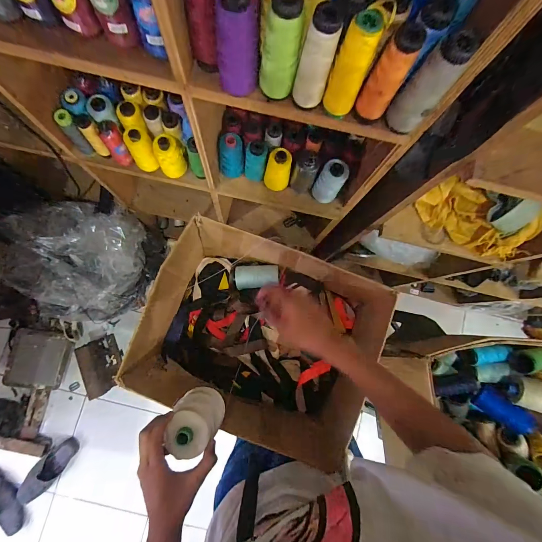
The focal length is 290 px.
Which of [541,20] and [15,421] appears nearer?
[541,20]

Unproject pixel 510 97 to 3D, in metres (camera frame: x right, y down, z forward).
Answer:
(0.289, -0.209, 0.367)

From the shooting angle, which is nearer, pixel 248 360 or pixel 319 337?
pixel 319 337

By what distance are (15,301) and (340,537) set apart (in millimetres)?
1583

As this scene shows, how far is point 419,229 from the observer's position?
0.773 m

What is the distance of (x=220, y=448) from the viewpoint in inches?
44.59

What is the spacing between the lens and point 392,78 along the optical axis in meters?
0.343

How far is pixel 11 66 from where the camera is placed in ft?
1.628

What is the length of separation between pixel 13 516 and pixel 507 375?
1804mm

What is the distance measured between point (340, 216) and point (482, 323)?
116.5 cm

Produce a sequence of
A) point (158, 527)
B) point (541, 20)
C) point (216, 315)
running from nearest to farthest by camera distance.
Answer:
point (541, 20), point (158, 527), point (216, 315)

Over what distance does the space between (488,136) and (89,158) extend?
2.727 feet

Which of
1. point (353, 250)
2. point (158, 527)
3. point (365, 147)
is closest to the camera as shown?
point (158, 527)

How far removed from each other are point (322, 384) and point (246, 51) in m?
0.693

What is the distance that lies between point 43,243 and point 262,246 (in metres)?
0.768

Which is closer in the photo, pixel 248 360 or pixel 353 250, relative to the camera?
pixel 248 360

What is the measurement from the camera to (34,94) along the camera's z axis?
1.827 feet

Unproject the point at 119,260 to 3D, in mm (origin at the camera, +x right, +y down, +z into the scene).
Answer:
(-543, -36, 1005)

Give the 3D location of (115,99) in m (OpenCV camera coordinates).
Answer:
(-0.339, -0.369, 0.622)

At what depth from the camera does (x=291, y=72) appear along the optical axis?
0.364 meters

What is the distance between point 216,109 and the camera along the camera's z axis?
23.07 inches

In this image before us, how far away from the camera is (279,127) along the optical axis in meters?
0.646

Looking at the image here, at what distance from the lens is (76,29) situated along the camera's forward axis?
1.244 ft
